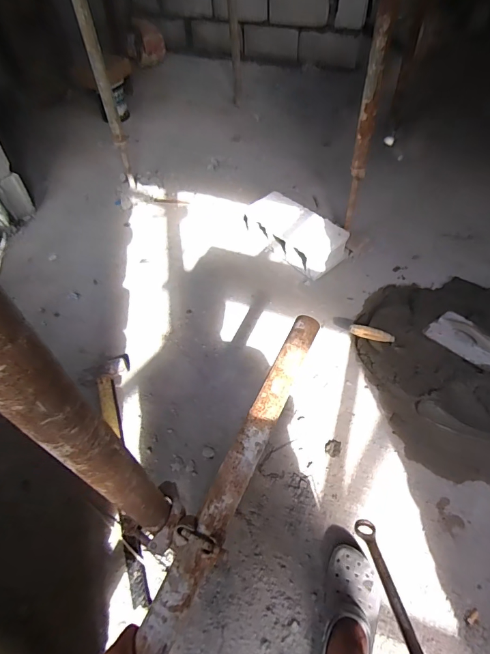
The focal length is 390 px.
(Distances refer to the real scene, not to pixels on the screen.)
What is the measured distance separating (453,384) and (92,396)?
3.579 ft

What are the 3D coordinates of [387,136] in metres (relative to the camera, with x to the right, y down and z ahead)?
(0.750, -1.001, 2.020)

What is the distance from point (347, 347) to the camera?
4.139 feet

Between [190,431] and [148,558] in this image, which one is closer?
[148,558]

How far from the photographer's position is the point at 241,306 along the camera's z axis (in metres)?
1.378

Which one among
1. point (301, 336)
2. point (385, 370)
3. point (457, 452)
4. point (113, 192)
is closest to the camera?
point (301, 336)

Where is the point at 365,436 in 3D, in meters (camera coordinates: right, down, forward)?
(0.339, 0.308, 1.083)

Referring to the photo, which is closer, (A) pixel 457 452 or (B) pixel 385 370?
(A) pixel 457 452

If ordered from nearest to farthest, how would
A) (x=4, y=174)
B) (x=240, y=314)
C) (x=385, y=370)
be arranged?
(x=385, y=370), (x=240, y=314), (x=4, y=174)

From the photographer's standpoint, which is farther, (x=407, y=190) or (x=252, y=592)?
(x=407, y=190)

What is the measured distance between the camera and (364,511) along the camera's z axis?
95.9cm

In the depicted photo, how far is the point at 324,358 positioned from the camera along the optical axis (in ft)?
4.075

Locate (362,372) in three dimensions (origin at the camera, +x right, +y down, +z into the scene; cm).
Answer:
(36.6, 14.1, 119.8)

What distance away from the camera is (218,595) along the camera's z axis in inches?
33.94

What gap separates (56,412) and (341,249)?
1306mm

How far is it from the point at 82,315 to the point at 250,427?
969 mm

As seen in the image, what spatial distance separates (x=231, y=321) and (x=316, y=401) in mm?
404

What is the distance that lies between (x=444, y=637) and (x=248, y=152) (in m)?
1.952

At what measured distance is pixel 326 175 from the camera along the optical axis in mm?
1822

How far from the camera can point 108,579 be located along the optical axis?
2.915 ft

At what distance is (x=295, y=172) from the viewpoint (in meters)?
1.848

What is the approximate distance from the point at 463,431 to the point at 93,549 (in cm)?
100.3

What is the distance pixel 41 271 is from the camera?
4.995 ft
